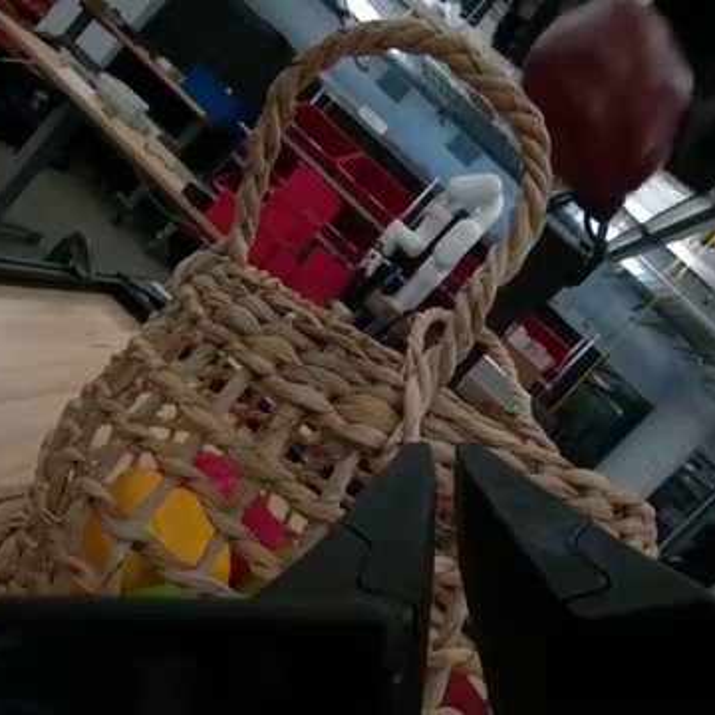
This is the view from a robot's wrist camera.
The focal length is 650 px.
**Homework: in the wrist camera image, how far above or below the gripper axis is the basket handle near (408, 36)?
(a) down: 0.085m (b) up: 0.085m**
b

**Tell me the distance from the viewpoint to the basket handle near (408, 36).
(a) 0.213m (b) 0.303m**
a

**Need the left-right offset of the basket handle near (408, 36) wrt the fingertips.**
left: 0.005m

